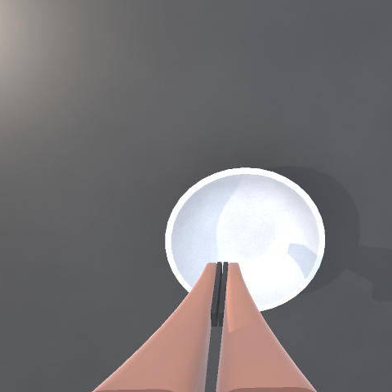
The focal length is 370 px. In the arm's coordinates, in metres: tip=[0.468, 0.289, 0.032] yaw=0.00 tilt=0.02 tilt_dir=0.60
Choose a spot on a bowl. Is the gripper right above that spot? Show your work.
Bowl: pixel (247, 233)
Where the gripper would land: (225, 228)
Gap right in the picture ≈ 0.012 m
Gap up in the picture ≈ -0.003 m
Picture right, in the arm's axes = (cos(yaw), sin(yaw)) = (cos(0.00), sin(0.00)) = (1.000, 0.000)
Picture up, in the arm's axes = (-sin(yaw), cos(yaw)) = (0.000, 1.000)
Move = gap right × picture right + gap up × picture up = 0.012 × (1.000, 0.000) + (-0.003) × (0.000, 1.000) = (0.012, -0.003) m
Target = tip + move = (0.468, 0.289) + (0.012, -0.003) = (0.480, 0.286) m
Length of the move = √(0.012² + (-0.003)²) = 0.012 m
Lined up (within 0.02 m)? 0.012 < 0.02, so yes
